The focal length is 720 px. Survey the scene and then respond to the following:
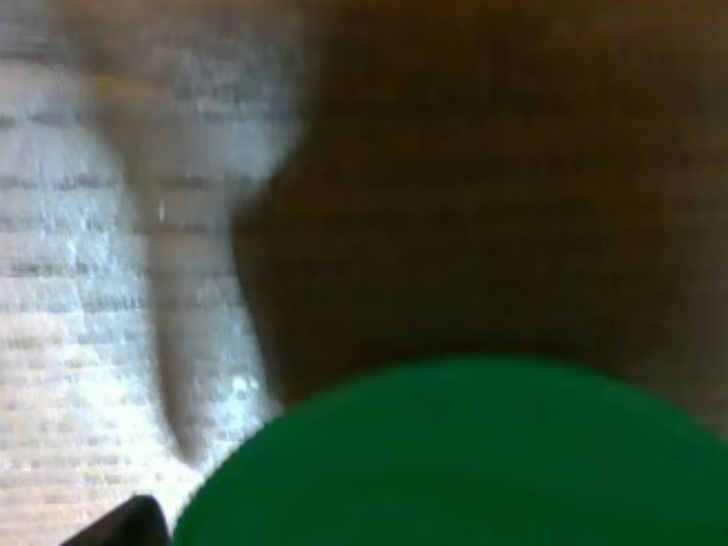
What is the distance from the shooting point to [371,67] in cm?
7.5

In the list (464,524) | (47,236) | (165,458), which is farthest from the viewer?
(165,458)

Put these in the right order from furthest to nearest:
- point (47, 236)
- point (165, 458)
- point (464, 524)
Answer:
point (165, 458) > point (47, 236) > point (464, 524)

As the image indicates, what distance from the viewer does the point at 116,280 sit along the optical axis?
9.1 centimetres

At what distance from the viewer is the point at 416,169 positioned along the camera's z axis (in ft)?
0.266

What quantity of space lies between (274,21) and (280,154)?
0.047ft

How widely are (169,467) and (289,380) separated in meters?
0.025

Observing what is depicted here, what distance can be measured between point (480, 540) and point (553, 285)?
3.6 cm

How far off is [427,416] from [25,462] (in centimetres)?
6.6

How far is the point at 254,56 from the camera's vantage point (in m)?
0.075

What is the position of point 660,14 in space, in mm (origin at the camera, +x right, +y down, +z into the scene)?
(30, -26, 70)

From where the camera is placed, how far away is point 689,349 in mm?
94

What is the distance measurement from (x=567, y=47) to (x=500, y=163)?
1.4 cm

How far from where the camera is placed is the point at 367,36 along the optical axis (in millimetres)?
73

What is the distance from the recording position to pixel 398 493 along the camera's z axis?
0.069 m

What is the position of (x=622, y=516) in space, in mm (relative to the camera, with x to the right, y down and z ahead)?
(25, 23, 66)

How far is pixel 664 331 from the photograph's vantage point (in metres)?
0.093

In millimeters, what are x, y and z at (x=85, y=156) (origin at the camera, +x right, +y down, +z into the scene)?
(-30, -13, 82)

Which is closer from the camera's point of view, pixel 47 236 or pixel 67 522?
pixel 47 236

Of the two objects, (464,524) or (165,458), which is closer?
(464,524)

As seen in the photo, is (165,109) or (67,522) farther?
(67,522)

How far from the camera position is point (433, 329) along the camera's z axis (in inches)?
3.69

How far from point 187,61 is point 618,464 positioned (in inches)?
2.35
